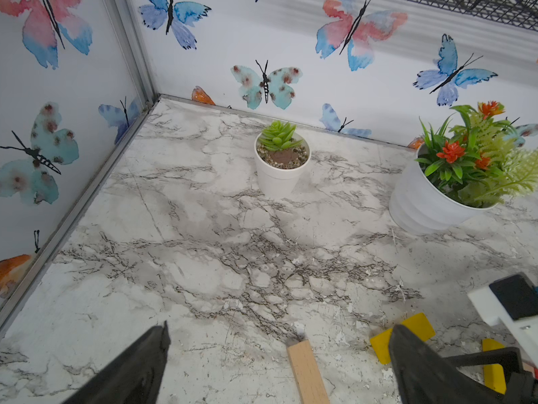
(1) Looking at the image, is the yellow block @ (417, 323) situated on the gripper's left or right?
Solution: right
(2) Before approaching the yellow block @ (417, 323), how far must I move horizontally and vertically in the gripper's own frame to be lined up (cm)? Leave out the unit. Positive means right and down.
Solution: 19.8, 18.7
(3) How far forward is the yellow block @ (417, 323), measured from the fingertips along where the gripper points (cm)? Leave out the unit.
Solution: 14.7
